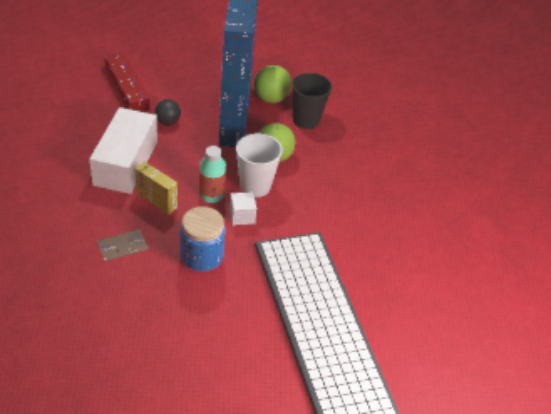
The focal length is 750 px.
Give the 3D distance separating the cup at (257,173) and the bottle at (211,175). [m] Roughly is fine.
~0.1 m
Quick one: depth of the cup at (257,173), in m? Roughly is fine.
The camera is 1.5 m from the cup at (257,173).
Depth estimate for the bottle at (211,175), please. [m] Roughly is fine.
The depth is 1.4 m.
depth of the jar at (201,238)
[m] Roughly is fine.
Looks like 1.3 m.
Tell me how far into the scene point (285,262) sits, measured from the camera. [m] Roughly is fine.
1.4 m from the camera.
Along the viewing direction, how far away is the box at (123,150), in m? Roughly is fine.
Maybe 1.5 m.
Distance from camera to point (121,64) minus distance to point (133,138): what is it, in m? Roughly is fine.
Something like 0.2 m.
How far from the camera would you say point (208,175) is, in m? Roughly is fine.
Close to 1.4 m.
